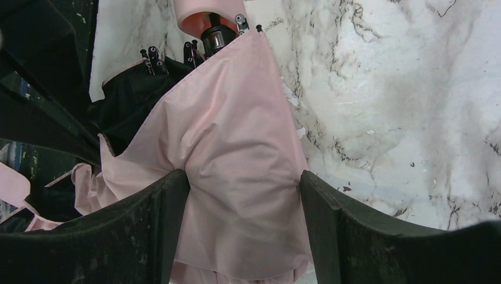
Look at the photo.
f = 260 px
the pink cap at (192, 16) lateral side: left
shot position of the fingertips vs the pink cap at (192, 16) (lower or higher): lower
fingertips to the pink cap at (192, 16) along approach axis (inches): 3
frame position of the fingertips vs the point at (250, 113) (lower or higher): lower
